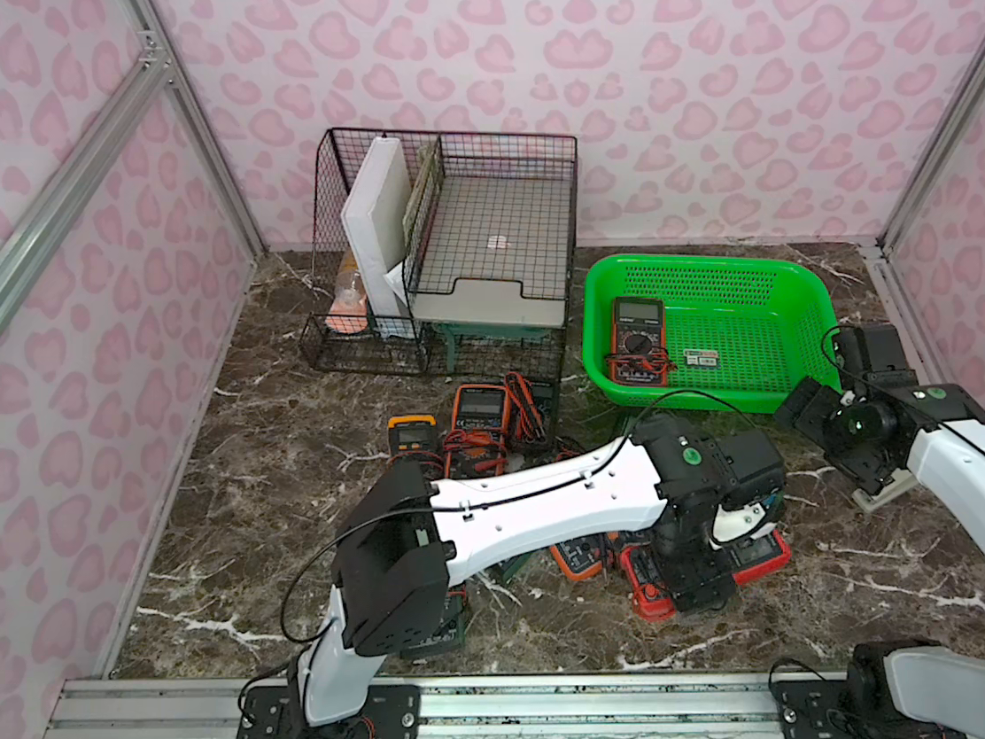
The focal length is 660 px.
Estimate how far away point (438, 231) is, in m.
1.096
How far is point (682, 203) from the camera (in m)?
1.207
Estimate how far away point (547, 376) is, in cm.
104.8
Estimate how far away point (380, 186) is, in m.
0.936
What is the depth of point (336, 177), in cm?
111.5
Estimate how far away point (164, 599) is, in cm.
84.4
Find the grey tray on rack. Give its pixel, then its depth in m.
(484, 240), 1.081 m
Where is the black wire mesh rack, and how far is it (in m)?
(436, 252), 1.064 m
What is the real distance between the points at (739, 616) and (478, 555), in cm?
51.3
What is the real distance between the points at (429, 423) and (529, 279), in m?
0.265
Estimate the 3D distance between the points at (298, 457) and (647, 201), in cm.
72.4
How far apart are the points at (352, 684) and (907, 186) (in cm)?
113.6
